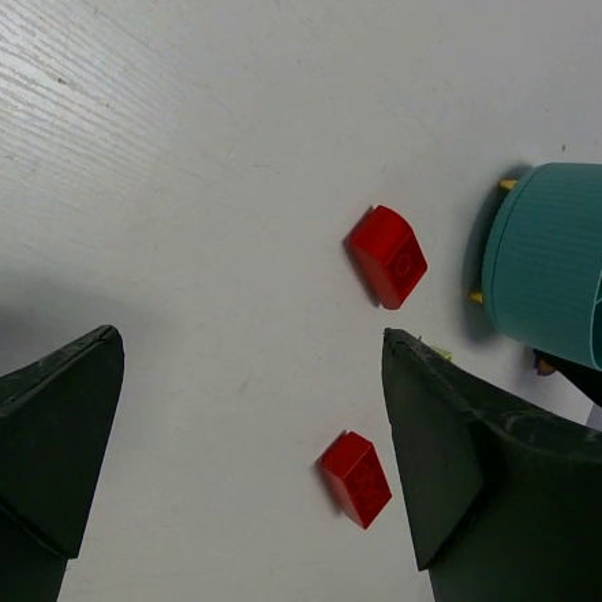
The red lego at (x=351, y=468) — how wide is it in reality (mm)? Format: JSON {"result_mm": 36}
